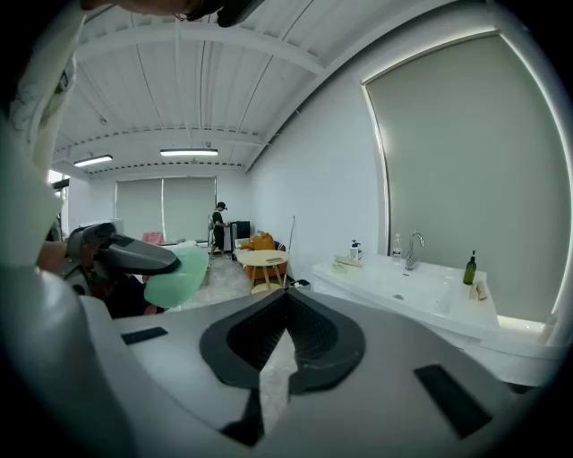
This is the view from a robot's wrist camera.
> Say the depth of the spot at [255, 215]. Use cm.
373.8 cm
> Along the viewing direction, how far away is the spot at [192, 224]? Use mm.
3743 mm
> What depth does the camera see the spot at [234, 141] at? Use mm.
2395 mm
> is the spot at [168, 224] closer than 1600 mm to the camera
nope
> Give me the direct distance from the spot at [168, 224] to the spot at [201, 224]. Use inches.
42.5 in
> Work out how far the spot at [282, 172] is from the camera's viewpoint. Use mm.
2237 mm
